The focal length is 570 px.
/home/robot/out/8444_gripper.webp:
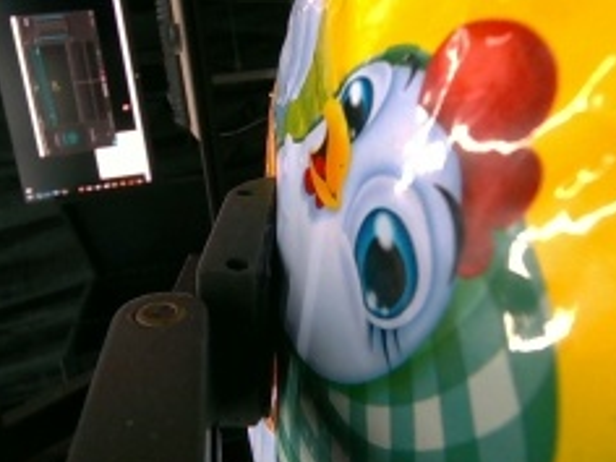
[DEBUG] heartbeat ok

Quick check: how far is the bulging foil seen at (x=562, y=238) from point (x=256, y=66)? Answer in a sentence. The distance from the bulging foil seen at (x=562, y=238) to point (x=256, y=66) is 215.2 centimeters.
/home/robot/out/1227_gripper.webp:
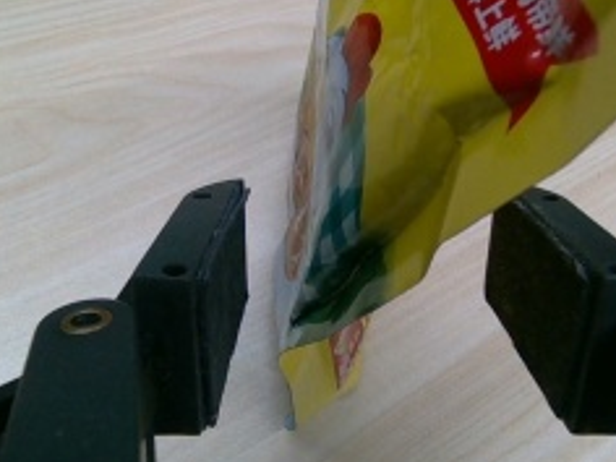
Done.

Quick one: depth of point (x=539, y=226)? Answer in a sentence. The camera depth at point (x=539, y=226) is 8.6 centimeters.
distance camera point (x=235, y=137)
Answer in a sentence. Point (x=235, y=137) appears at a camera distance of 20.3 centimeters.
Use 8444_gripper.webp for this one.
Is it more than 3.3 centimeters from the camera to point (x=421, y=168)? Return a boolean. True
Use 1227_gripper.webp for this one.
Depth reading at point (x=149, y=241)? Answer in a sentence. The camera sees point (x=149, y=241) at a depth of 17.3 centimeters.
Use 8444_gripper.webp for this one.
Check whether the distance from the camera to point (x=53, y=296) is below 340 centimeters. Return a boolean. True
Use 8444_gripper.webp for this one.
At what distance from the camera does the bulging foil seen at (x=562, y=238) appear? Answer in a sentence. The camera is separated from the bulging foil seen at (x=562, y=238) by 5.2 centimeters.
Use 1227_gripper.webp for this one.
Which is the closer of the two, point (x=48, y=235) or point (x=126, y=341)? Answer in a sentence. Depth-wise, of point (x=48, y=235) and point (x=126, y=341), the nearer is point (x=126, y=341).
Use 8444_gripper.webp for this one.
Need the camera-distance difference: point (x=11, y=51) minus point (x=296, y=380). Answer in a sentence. Taking point (x=296, y=380) as the reference, point (x=11, y=51) is farther away by 170.0 centimeters.
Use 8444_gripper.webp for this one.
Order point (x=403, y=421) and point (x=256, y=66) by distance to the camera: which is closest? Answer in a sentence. Between point (x=403, y=421) and point (x=256, y=66), the one more in the foreground is point (x=403, y=421).
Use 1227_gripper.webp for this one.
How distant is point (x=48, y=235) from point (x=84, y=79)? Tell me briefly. Straight-line distance, point (x=84, y=79) to point (x=48, y=235): 6.9 centimeters.
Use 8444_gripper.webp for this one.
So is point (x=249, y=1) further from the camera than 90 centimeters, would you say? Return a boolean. True
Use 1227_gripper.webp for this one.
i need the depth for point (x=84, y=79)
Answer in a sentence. Point (x=84, y=79) is at a depth of 20.8 centimeters.
